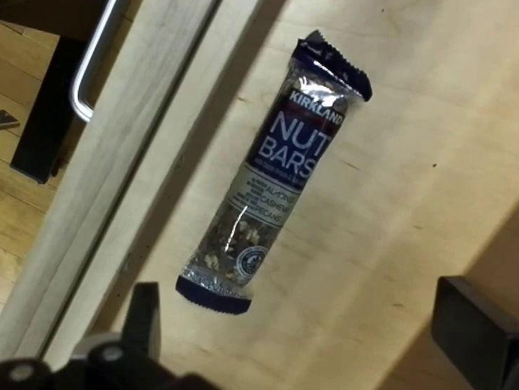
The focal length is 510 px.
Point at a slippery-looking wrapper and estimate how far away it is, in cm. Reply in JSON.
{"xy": [326, 83], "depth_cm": 26.0}
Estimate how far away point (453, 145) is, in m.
0.279
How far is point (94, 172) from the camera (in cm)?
18.7
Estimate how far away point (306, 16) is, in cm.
26.6
